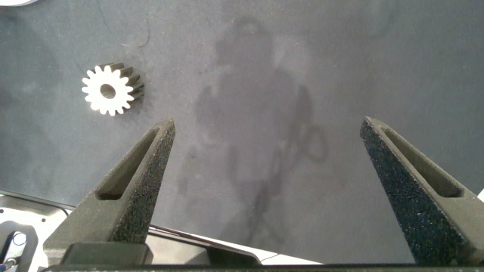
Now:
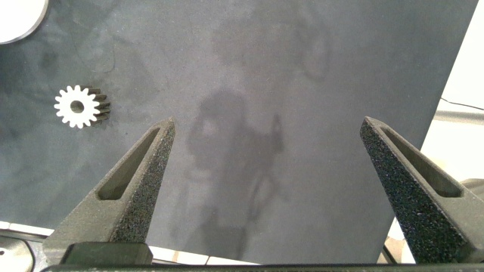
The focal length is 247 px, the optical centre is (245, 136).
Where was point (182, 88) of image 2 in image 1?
[229, 70]
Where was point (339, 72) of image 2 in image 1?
[427, 59]
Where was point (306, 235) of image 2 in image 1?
[349, 235]
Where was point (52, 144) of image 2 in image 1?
[82, 127]
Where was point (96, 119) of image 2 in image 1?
[129, 106]
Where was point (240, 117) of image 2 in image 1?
[294, 109]
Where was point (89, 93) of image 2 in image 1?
[121, 75]
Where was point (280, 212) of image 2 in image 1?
[325, 212]
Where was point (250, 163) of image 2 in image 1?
[299, 160]
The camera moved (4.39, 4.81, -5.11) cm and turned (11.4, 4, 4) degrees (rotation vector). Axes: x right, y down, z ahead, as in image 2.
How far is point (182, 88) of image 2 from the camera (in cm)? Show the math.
Match in image 1: (229, 70)
Lens distortion: small
With the camera's turn undone = (229, 70) rotated by (-11.4, -4, -4) degrees = (210, 122)
Shift in y = 122 - 88 = 34 px
Pixels from centre = 122 - 136 = -14 px
Depth = (focal length * move down - pixels from centre * move ahead) / shift = (247 * 4.81 - (-14) * (-5.11)) / 34 = (1188.07 - 71.54) / 34 = 1116.53 / 34 = 32.8 cm
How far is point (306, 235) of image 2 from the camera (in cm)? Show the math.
Match in image 1: (349, 235)
Lens distortion: small
With the camera's turn undone = (349, 235) rotated by (-11.4, -4, -4) degrees = (348, 286)
Shift in y = 286 - 235 = 51 px
Pixels from centre = 286 - 136 = 150 px
Depth = (focal length * move down - pixels from centre * move ahead) / shift = (247 * 4.81 - 150 * (-5.11)) / 51 = (1188.07 - (-766.5)) / 51 = 1954.57 / 51 = 38.3 cm
